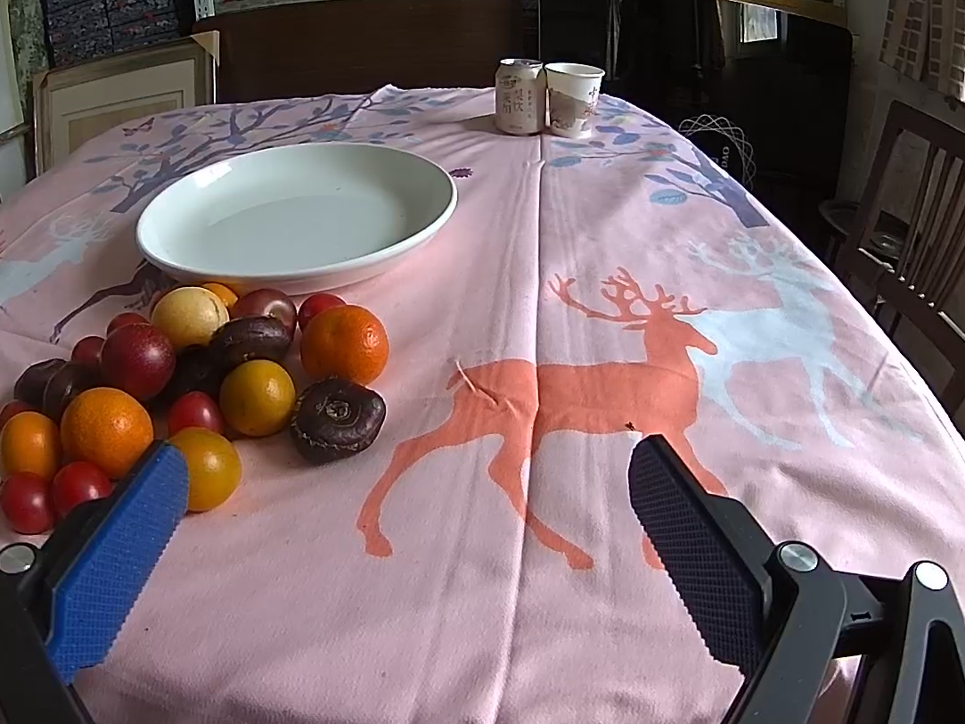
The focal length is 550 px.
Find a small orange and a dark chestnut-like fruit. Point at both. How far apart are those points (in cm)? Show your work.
Small orange: pixel (346, 342), depth ≈ 26.9 cm
Dark chestnut-like fruit: pixel (336, 423), depth ≈ 24.2 cm
Difference in the image plane ≈ 3.4 cm
Depth difference = 26.9 − 24.2 = 2.7 cm
Straight-line distance = √(difference in the image plane² + depth difference²) = √(3.4² + 2.7²) = 4.3 cm
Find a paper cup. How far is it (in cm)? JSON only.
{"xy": [574, 85], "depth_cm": 60.1}
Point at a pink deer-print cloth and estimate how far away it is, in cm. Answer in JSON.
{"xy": [405, 637], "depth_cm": 15.8}
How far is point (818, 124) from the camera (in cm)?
120.1
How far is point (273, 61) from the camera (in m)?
1.370
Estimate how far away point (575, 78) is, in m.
0.597
